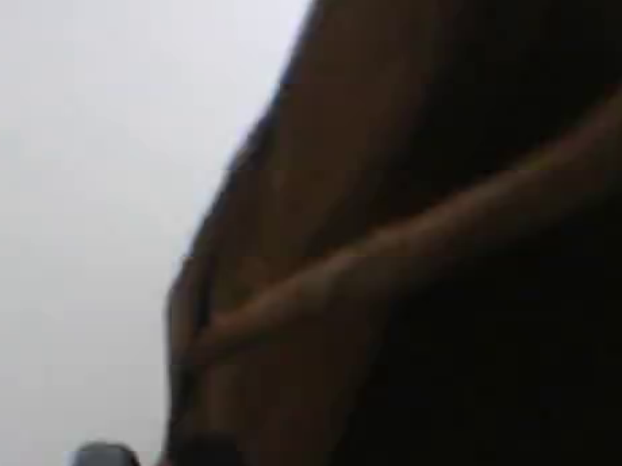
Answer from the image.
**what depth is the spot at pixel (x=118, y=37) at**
about 40.8 cm

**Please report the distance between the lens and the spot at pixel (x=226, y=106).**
about 40.5 cm

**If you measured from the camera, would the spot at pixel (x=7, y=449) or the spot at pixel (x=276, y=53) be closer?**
the spot at pixel (x=7, y=449)

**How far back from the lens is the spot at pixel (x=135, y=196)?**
about 39.0 cm

